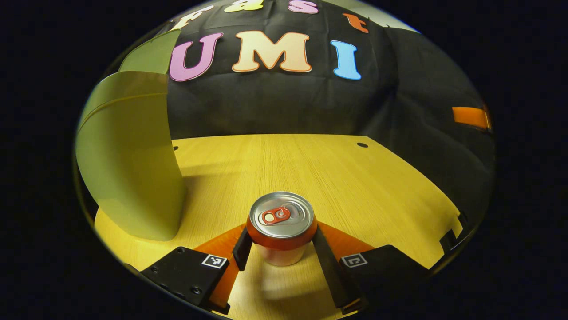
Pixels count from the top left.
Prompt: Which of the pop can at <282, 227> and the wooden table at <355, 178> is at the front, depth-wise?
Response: The pop can

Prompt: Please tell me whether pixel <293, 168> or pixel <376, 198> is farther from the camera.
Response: Pixel <293, 168>

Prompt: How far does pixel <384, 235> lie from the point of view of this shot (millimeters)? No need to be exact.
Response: ~182 mm

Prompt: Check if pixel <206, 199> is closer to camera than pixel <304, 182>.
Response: Yep

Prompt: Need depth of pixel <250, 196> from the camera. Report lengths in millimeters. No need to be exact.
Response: ~286 mm

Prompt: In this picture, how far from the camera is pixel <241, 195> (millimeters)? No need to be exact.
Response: ~286 mm

